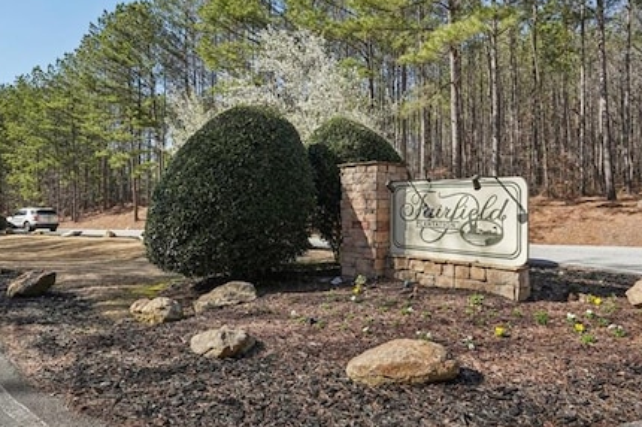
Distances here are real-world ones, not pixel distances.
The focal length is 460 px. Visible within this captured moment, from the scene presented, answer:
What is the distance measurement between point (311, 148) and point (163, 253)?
111 inches

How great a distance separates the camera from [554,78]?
26.6 m

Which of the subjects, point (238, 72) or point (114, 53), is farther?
point (114, 53)

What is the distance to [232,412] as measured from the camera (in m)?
2.68

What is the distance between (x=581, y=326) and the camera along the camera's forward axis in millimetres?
3754

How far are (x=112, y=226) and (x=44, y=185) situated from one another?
14.8m

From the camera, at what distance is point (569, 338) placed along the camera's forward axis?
3.62 metres

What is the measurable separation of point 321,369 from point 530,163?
22.5m

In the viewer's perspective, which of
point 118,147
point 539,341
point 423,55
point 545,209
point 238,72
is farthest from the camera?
point 118,147

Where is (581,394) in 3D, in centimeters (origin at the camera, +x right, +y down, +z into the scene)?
(157, 109, 277)

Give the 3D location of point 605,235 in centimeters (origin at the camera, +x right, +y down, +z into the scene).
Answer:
(778, 58, 1238)

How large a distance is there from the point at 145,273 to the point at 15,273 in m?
2.67

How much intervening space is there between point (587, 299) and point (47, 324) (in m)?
5.60

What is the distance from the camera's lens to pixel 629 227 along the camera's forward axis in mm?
12481

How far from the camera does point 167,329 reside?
4.44 m

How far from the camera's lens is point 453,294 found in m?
4.92

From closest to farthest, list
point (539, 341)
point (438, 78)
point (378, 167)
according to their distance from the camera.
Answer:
1. point (539, 341)
2. point (378, 167)
3. point (438, 78)

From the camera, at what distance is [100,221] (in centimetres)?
2889

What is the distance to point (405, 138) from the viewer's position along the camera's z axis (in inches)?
1034

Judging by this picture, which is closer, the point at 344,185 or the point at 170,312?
the point at 170,312

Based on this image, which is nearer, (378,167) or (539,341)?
(539,341)

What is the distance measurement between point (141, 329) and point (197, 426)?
2.25 m

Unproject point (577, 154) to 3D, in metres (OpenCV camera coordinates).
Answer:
(13.27, -3.08, 23.33)
